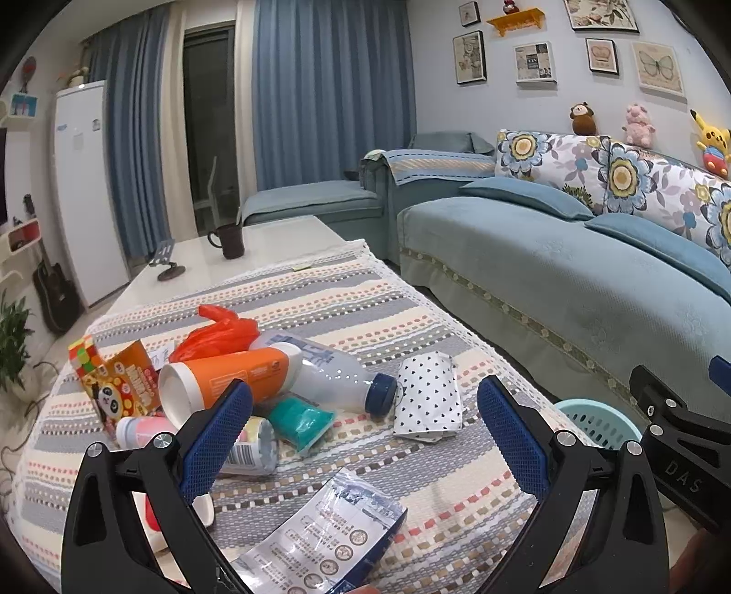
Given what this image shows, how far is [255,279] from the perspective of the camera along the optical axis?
569 mm

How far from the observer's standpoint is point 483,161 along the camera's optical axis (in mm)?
1359

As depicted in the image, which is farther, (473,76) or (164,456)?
(473,76)

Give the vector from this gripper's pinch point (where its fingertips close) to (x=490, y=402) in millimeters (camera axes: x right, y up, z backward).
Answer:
(49, -4, 34)

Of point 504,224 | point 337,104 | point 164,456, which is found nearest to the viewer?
point 164,456

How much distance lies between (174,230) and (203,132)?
1.006m

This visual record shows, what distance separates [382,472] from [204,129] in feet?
9.512

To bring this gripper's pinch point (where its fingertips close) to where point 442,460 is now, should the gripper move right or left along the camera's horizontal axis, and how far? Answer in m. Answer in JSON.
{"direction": "right", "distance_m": 0.066}

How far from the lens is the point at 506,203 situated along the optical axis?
3.467 feet

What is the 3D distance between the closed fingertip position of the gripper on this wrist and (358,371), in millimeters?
136

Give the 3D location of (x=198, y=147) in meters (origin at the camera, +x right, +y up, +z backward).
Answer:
(-1.583, 1.474, -2.026)

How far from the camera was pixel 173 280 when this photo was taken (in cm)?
63.3

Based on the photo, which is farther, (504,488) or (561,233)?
(561,233)

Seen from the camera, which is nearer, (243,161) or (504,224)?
(504,224)

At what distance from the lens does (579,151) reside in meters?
0.843

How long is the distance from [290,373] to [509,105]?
2025mm

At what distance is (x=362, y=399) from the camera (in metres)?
0.249

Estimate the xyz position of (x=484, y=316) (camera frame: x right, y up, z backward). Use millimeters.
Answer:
(410, -47, -907)

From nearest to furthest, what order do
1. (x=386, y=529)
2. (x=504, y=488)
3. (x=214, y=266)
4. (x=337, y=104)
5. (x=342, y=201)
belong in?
(x=386, y=529) → (x=504, y=488) → (x=214, y=266) → (x=342, y=201) → (x=337, y=104)

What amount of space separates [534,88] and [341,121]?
1610mm

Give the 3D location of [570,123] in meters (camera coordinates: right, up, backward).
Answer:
(1.140, 0.998, -1.003)

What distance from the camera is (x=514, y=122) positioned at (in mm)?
1368

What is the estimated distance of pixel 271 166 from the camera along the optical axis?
2.057m

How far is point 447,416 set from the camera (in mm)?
227

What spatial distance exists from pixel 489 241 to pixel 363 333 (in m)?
0.622

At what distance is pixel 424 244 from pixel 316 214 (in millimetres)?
546

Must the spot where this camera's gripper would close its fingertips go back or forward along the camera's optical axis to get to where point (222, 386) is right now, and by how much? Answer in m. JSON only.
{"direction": "forward", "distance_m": 0.048}
